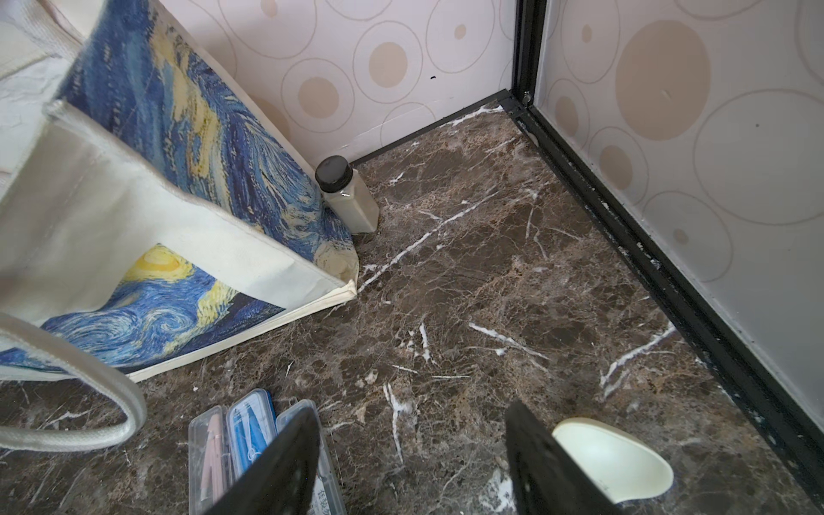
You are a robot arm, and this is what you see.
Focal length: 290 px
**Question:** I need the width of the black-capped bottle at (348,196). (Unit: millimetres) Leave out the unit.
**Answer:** 52

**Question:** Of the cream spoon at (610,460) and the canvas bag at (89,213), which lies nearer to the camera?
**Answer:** canvas bag

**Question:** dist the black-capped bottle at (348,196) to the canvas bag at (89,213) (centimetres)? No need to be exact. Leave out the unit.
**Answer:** 22

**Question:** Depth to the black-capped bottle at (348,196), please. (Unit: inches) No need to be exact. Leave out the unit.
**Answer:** 13

